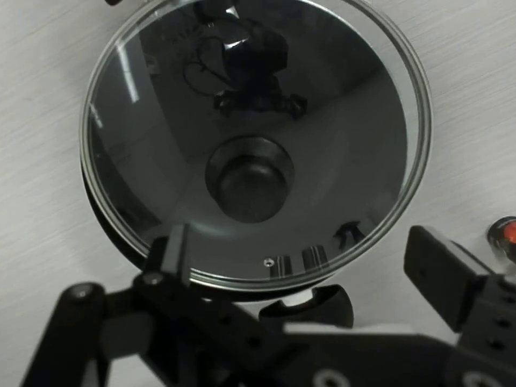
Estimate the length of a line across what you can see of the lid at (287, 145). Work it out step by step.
Physical span ≈ 24.8 cm
Edge pixels: (82, 145), (429, 145)
Apparent span = 429 − 82 = 347 px
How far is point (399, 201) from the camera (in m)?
0.29
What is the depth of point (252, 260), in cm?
34.4
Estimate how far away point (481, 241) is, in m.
0.44
